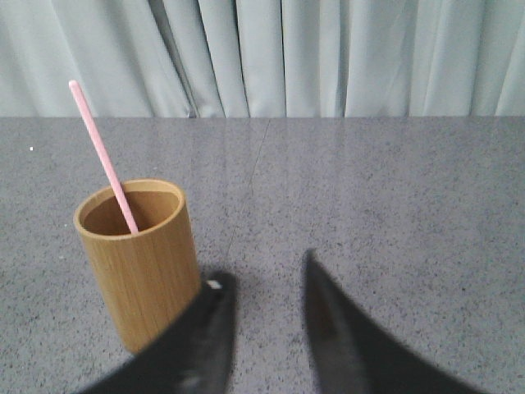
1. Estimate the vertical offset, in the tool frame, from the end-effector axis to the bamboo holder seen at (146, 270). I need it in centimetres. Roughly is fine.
down 9
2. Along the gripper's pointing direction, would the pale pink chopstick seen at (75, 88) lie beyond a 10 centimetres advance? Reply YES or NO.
YES
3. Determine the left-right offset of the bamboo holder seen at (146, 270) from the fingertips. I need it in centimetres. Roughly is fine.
left 9
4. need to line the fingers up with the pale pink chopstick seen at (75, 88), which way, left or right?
left
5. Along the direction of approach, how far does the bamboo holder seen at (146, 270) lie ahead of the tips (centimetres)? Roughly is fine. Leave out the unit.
16
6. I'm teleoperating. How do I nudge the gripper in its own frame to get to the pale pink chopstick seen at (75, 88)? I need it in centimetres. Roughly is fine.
left 15, then up 3, then forward 22
